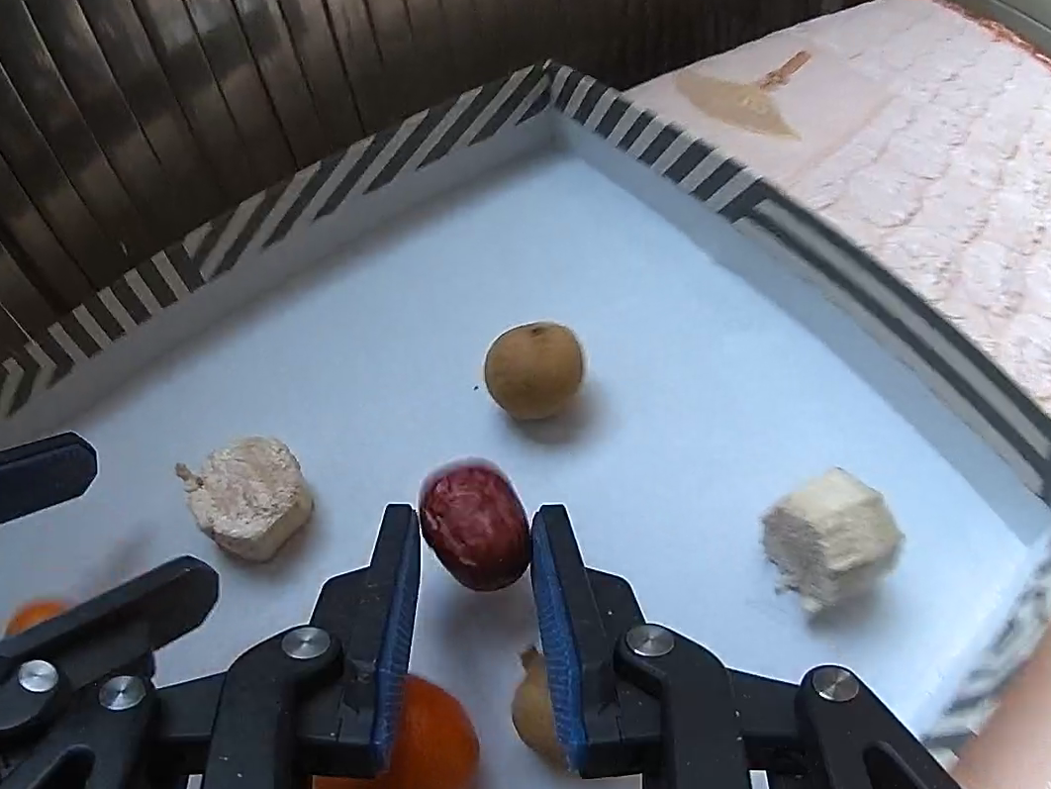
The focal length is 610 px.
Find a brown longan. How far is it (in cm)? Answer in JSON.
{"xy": [533, 369], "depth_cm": 14.2}
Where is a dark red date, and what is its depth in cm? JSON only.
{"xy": [475, 536], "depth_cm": 11.4}
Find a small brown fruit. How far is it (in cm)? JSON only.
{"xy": [533, 707], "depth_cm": 9.8}
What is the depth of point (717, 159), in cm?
15.8
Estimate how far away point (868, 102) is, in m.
0.229
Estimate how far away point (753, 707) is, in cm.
6.6
